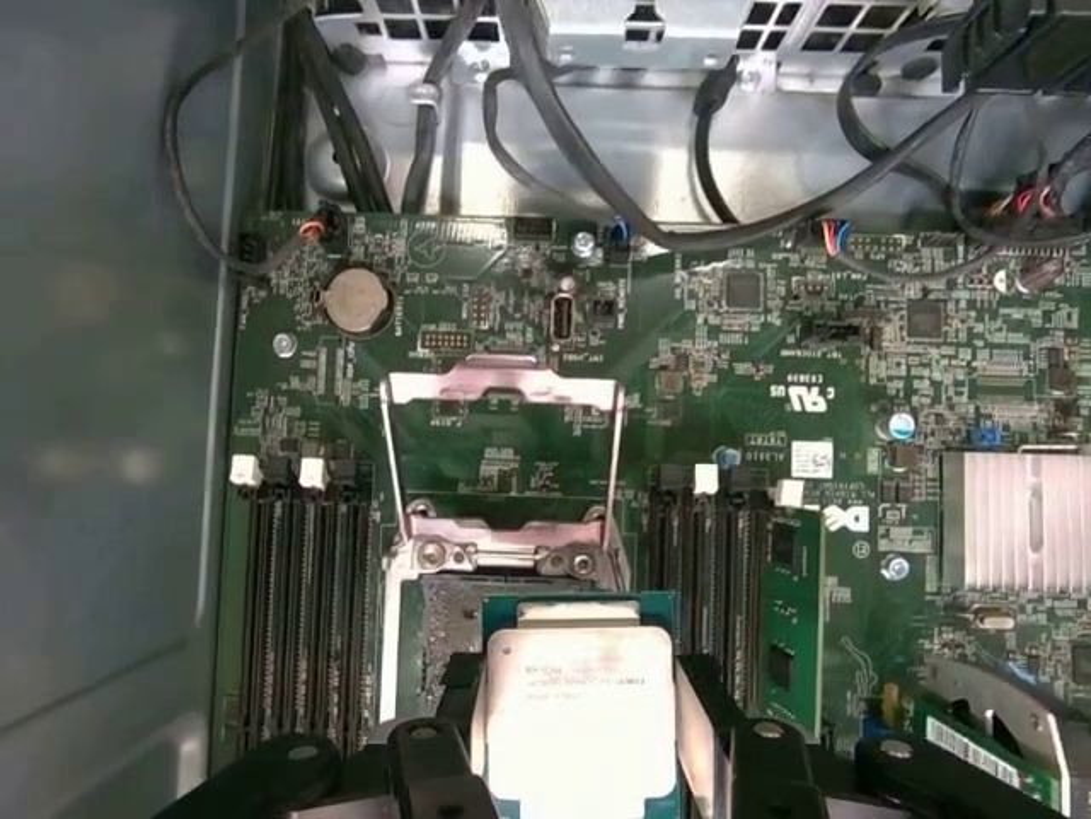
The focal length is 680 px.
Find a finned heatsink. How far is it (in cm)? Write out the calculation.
Location: (1016, 507)
Opposite edges: (1016, 454), (1016, 591)
Apparent size = 591 - 454 = 137 px
Physical size ~ 4.0 cm
Distance = focal length * physical size / apparent size = 680 * 4.0 / 137 = 19.9 cm
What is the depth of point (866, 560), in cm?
21.0
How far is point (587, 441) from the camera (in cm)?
21.3
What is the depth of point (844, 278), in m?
0.216
